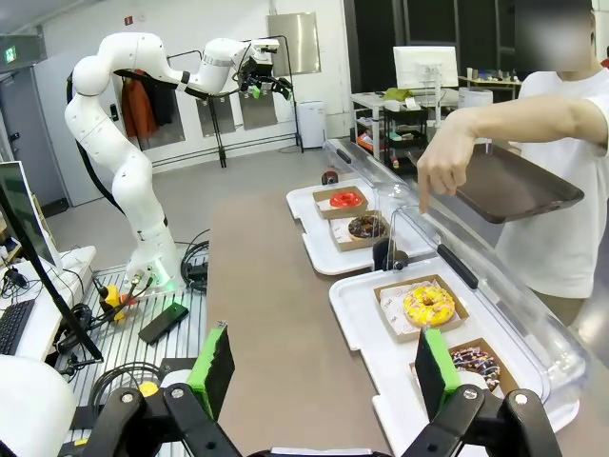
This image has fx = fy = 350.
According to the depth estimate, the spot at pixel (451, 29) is 142 inches from the camera.
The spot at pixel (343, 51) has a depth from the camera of 142 inches.
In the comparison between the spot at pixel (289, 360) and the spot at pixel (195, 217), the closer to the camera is the spot at pixel (289, 360).
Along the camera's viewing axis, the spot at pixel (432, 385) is 4 inches out.
